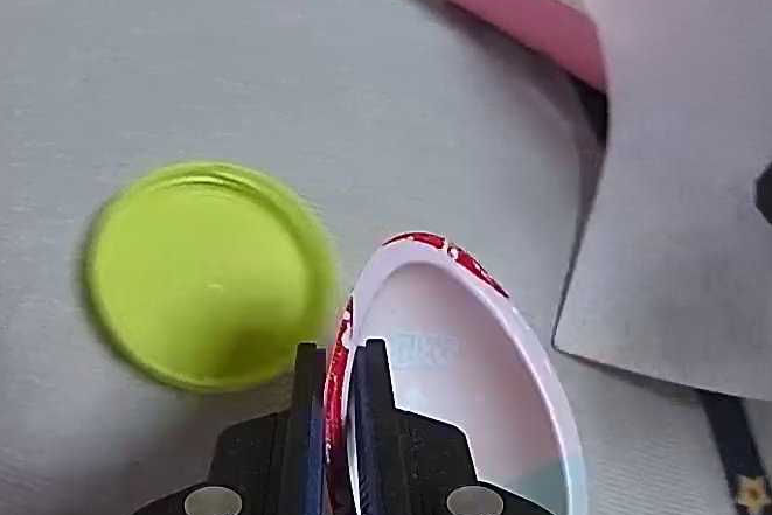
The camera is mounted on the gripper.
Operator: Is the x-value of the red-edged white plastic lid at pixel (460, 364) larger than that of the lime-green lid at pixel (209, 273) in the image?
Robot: Yes.
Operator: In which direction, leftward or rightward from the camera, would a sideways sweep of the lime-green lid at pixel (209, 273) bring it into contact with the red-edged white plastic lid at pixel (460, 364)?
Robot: Rightward.
